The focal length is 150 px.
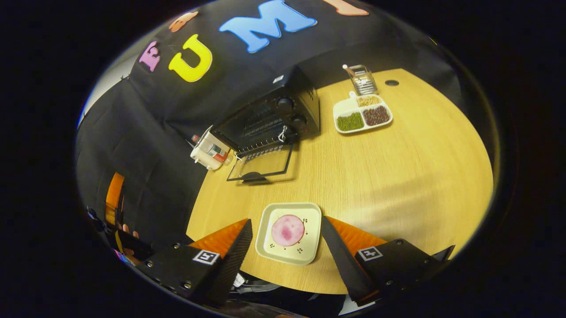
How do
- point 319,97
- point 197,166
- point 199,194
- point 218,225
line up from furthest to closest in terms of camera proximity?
point 197,166, point 199,194, point 319,97, point 218,225

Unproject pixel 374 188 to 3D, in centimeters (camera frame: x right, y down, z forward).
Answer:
(16.4, 5.3, 21.4)

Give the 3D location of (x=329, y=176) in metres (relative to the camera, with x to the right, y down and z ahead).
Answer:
(0.098, 0.035, 0.292)

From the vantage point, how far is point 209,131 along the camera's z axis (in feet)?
1.434

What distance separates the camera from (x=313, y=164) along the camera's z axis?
34.3cm

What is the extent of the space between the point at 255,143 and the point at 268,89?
19.7 cm

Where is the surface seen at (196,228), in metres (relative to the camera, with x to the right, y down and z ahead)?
(-0.397, 0.340, 0.483)

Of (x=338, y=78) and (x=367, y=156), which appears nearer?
(x=367, y=156)

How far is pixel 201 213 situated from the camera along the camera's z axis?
53.0 centimetres

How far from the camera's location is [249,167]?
0.423 meters

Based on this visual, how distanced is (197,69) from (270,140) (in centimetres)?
56.6

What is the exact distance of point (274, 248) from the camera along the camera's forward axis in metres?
0.246

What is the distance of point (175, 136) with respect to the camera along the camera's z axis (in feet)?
2.892

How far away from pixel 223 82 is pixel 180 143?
0.753 meters

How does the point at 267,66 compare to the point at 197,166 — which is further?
the point at 197,166

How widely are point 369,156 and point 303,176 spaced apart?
0.164 m

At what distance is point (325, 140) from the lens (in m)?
0.366

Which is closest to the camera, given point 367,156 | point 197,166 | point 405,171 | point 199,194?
point 405,171

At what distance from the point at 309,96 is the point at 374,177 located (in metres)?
0.297

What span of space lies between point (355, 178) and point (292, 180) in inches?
6.20

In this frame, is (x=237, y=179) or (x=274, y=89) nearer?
(x=274, y=89)

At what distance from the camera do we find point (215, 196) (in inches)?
21.29

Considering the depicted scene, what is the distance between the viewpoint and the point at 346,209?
0.225 metres
